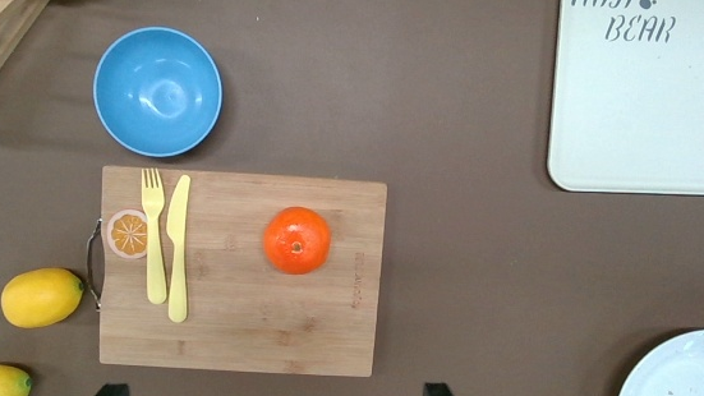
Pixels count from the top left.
Not the length, the width: how wide is the blue bowl at (156, 87)? I need it in mm. Roughly is fine.

Roughly 134 millimetres.

Check whether the width of the orange at (298, 234) is under 100 millimetres.

Yes.

Find the distance between the plate at (633, 90) and the orange at (298, 234). I need it in mm. Roughly is fine.

Roughly 444 millimetres.

